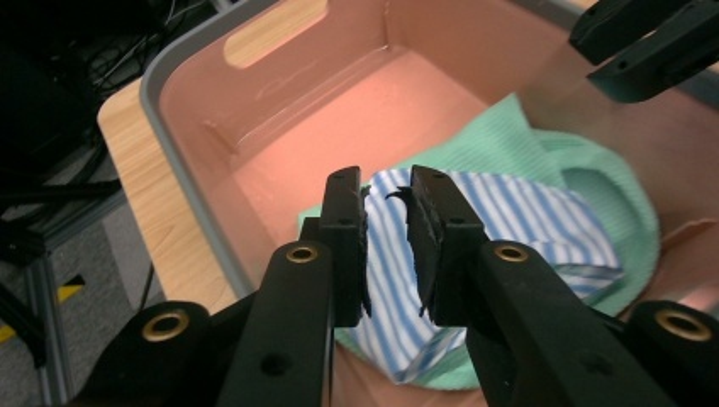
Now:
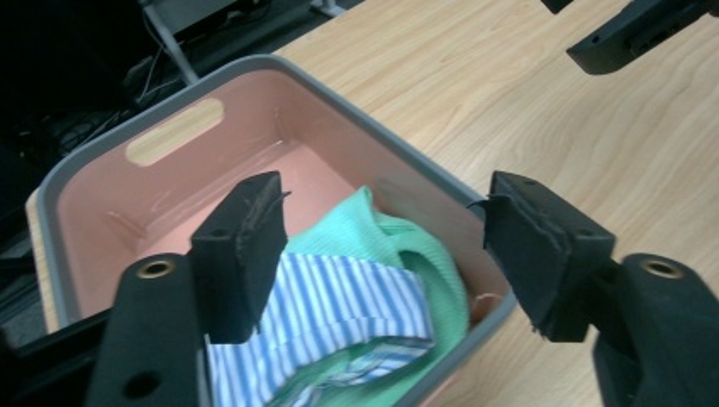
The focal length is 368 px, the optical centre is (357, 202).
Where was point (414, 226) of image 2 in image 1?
[582, 140]
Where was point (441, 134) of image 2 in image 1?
hidden
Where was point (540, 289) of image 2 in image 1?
on the gripper
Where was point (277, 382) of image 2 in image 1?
hidden
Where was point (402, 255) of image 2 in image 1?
[566, 174]
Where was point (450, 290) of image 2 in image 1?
[635, 215]
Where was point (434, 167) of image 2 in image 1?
hidden
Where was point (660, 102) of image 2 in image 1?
out of view
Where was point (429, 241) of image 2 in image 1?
[606, 157]
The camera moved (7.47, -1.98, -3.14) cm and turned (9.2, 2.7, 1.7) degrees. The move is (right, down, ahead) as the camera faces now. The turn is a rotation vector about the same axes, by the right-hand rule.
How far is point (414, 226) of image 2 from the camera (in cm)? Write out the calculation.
Same point in image 1: (582, 140)
Lens distortion: small
Corrected for the turn = (582, 140) rotated by (-9.2, -2.7, -1.7) degrees = (555, 194)
Shift in x = 555 - 414 = 141 px
Pixels from centre = 555 - 357 = 198 px
Depth = (focal length * move right - pixels from centre * move ahead) / shift = (368 * 7.47 - 198 * (-3.14)) / 141 = (2748.96 - (-621.72)) / 141 = 3370.68 / 141 = 23.9 cm
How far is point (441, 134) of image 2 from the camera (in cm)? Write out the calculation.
Same point in image 1: hidden, so can't triangulate
Depth ≈ 32.8 cm
